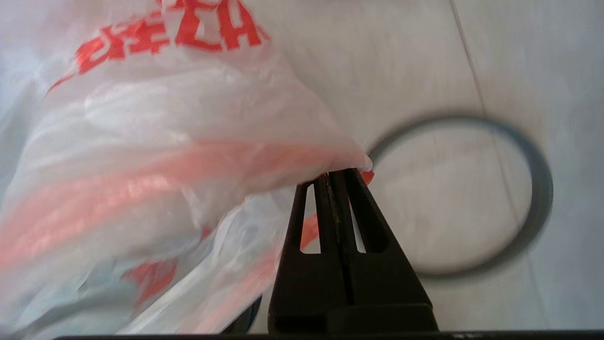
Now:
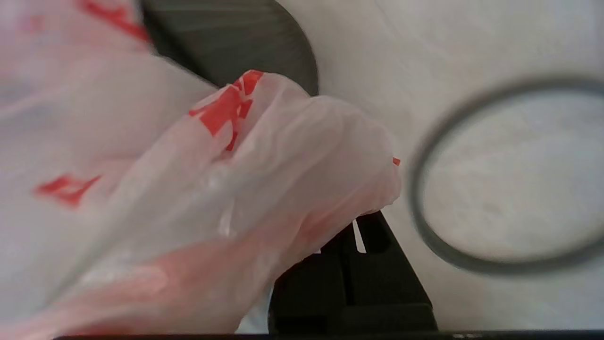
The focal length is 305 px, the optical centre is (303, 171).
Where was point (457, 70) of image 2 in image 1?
[379, 107]
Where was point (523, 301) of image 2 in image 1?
[461, 308]
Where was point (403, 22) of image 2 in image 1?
[334, 71]
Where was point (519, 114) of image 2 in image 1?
[431, 141]
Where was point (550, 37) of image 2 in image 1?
[442, 83]
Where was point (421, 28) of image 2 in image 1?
[348, 75]
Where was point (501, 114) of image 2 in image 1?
[417, 142]
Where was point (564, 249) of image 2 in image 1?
[485, 256]
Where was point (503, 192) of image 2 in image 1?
[429, 207]
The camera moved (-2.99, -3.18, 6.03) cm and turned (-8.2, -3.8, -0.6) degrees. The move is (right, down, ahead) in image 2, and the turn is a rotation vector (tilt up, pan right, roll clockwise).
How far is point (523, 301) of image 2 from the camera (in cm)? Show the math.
In image 1: (461, 308)
Lens distortion: small
Without the rotation = (461, 308) rotated by (8.2, 3.8, 0.6) degrees = (477, 264)
Shift in x = 477 - 523 = -46 px
Pixels from centre = 477 - 303 = 174 px
Depth = (focal length · move right - pixels from centre · move ahead) / shift = (305 · (-2.99) - 174 · 6.03) / (-46) = (-911.95 - 1049.22) / (-46) = -1961.17 / (-46) = 42.6 cm
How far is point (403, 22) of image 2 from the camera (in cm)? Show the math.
In image 1: (334, 71)
Lens distortion: small
Without the rotation = (334, 71) rotated by (8.2, 3.8, 0.6) degrees = (359, 19)
Shift in x = 359 - 403 = -44 px
Pixels from centre = 359 - 303 = 56 px
Depth = (focal length · move right - pixels from centre · move ahead) / shift = (305 · (-2.99) - 56 · 6.03) / (-44) = (-911.95 - 337.68) / (-44) = -1249.63 / (-44) = 28.4 cm
